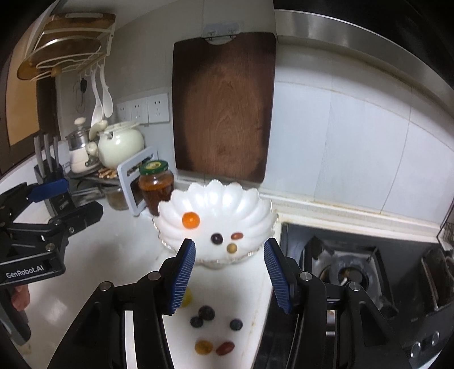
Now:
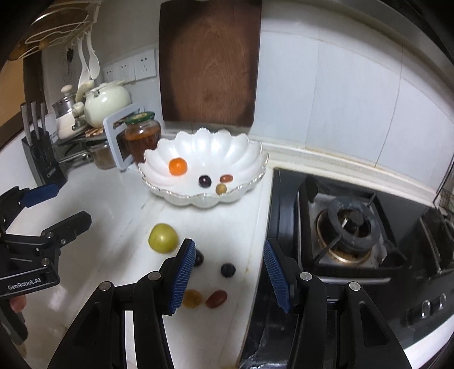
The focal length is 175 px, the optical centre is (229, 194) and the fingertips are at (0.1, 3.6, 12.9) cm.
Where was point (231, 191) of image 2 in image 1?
[241, 250]
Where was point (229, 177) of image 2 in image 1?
[239, 235]
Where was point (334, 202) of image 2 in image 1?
[336, 262]
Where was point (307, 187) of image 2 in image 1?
[312, 247]
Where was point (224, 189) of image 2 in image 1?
[234, 248]
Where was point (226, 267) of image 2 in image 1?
[234, 322]
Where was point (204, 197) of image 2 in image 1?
[216, 263]
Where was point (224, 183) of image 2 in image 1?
[235, 241]
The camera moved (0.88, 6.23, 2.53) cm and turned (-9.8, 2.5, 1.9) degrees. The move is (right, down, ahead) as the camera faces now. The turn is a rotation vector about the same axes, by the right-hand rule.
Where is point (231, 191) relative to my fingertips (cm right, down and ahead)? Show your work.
In image 1: (241, 250)
Lens distortion: too large to triangulate
Depth by eye ≈ 28.0 cm
Right of the camera = (x - centre x) * depth / focal length = (231 - 229) * 28.0 / 175 = 0.3 cm
Down from the camera = (y - centre y) * depth / focal length = (191 - 194) * 28.0 / 175 = -0.5 cm
From the fingertips = (right, down, depth) - fingertips = (0.3, -0.5, 28.0) - (0.1, 3.6, 12.9) = (0.2, -4.1, 15.1) cm
Between the fingers? no
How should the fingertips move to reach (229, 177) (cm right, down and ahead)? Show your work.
In image 1: (239, 235)
Lens distortion: small
Corrected for the turn = (239, 235) rotated by (9.8, -2.5, -1.9) degrees = (232, 204)
Parallax in y = 204 - 177 = 27 px
Pixels from centre = 204 - 194 = 10 px
Depth = (focal length * move down - pixels from centre * move ahead) / parallax = (175 * 6.23 - 10 * 2.53) / 27 = (1090.25 - 25.3) / 27 = 1064.95 / 27 = 39.4 cm
Right of the camera = (x - centre x) * depth / focal length = (229 - 229) * 39.4 / 175 = 0.0 cm
Down from the camera = (y - centre y) * depth / focal length = (177 - 194) * 39.4 / 175 = -3.8 cm
From the fingertips = (right, down, depth) - fingertips = (0.0, -3.8, 39.4) - (0.1, 3.6, 12.9) = (-0.1, -7.4, 26.5) cm
Between the fingers? no
